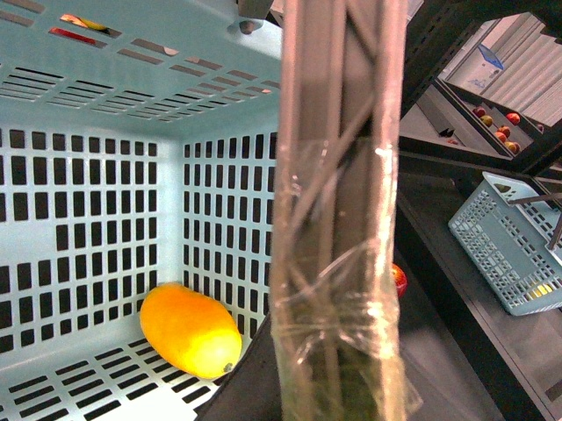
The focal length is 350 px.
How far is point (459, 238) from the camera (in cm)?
95.8
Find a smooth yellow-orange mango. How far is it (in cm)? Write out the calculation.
Location: (188, 326)
Endpoints: (175, 366), (205, 297)
Span in the image = √((205 - 175)² + (366 - 297)²) = 75 px
True span ≈ 6.3 cm
Distance from the camera = focal length × true span / span in the image = 350 × 6.3 / 75 = 29.4 cm
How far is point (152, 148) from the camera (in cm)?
32.9
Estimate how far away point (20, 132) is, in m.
0.256
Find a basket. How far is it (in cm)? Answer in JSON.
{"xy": [139, 122], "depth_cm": 29.6}
